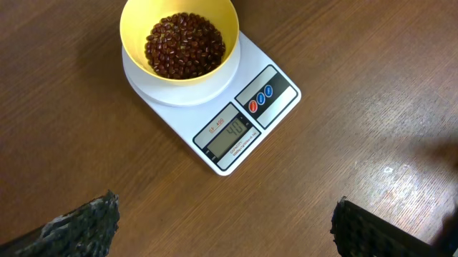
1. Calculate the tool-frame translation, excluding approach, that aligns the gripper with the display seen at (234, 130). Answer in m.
0.006 m to the right; 0.056 m down.
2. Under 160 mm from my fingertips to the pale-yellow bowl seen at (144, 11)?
no
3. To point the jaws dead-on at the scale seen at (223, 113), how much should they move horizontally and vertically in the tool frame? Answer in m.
0.007 m to the left; 0.036 m down.
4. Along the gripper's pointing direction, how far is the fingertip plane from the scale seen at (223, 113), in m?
0.195 m.
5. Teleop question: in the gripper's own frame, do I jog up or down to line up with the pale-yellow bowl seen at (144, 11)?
Up.
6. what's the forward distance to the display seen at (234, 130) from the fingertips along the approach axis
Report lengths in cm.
18.6 cm.
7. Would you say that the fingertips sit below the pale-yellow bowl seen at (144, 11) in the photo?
Yes.
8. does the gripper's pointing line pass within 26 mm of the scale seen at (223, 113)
no
